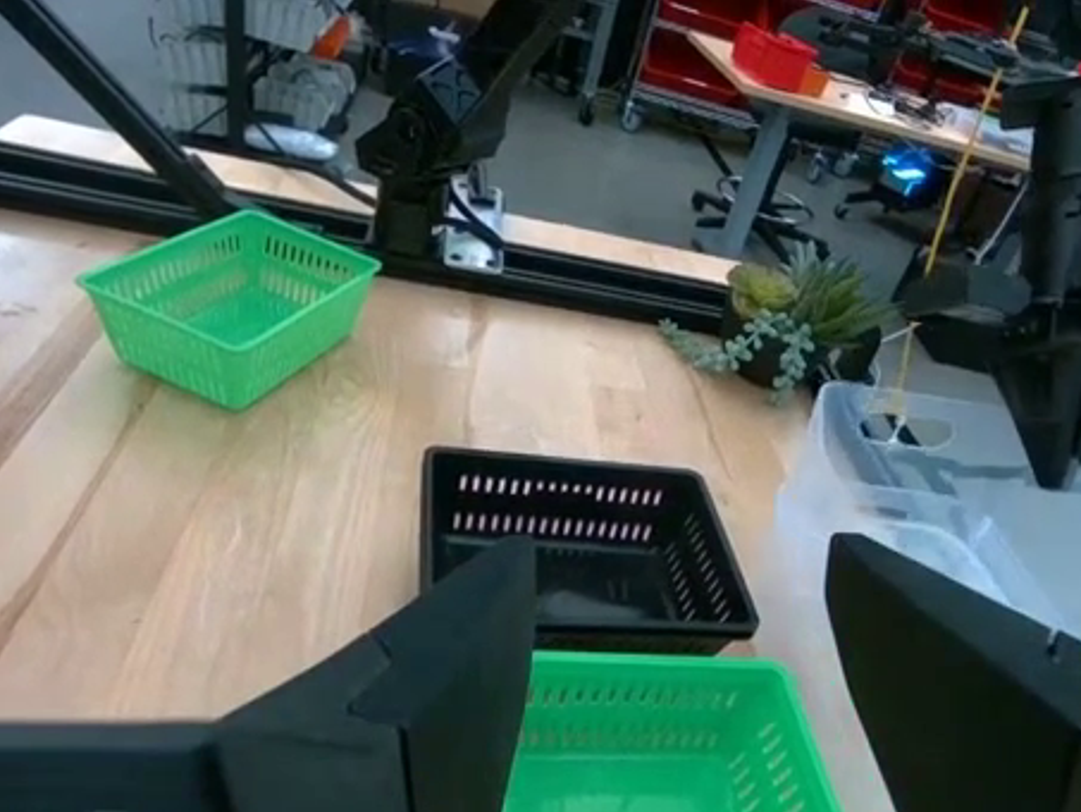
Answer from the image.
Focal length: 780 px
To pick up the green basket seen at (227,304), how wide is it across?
16.4cm
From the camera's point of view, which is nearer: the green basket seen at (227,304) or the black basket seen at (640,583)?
the black basket
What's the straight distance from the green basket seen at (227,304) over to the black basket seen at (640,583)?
35.4cm
